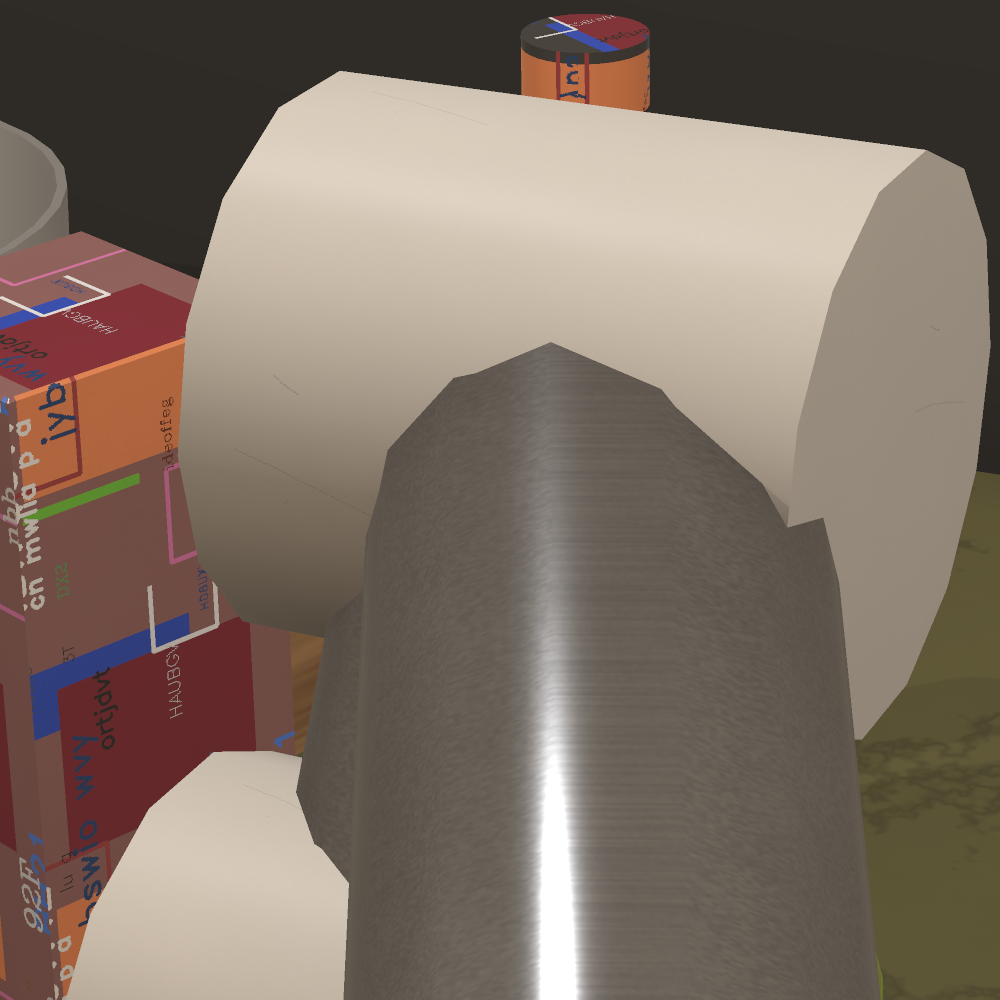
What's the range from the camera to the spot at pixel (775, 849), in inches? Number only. 16.6
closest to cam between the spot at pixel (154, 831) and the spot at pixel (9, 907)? spot at pixel (154, 831)
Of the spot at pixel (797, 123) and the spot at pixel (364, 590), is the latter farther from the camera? nope
